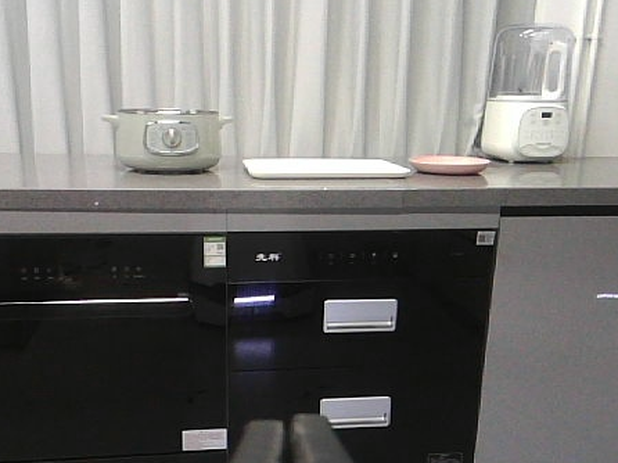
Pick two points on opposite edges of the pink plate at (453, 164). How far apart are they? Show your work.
Actual size ≈ 16.9 cm
Endpoints: (413, 164), (485, 164)
Apparent size = 485 - 413 = 72 px
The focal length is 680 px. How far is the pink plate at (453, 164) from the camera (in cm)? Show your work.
Distance from the camera = focal length · actual size / apparent size = 680 · 16.9 / 72 = 159.6 cm
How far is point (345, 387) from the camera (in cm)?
155.8
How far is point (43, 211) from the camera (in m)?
1.348
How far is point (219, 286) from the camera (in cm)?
144.4
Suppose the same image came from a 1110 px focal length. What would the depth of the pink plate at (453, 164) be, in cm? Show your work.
Distance from the camera = focal length · actual size / apparent size = 1110 · 16.9 / 72 = 260.5 cm
